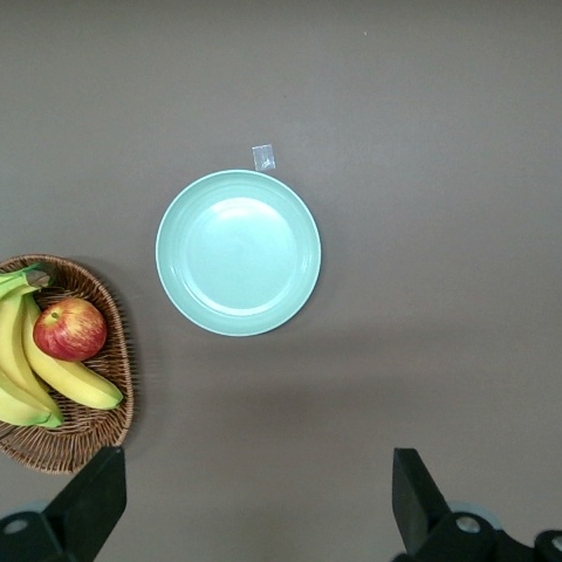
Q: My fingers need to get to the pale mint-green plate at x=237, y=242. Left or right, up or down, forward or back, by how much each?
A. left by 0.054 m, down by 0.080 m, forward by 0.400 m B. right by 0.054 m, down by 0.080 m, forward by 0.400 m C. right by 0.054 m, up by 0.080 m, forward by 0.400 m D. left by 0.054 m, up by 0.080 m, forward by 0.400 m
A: D
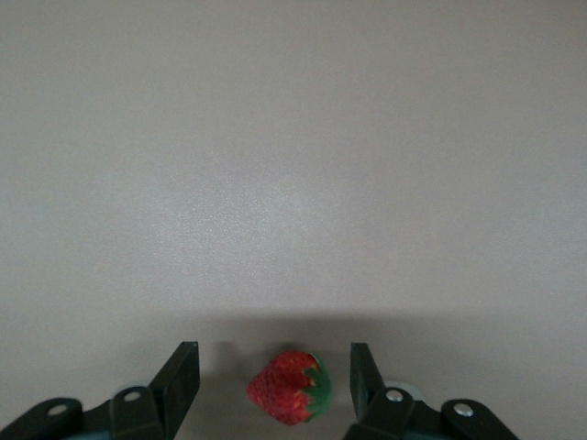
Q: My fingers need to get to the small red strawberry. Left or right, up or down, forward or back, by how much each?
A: Right by 0.009 m, down by 0.008 m, back by 0.013 m.
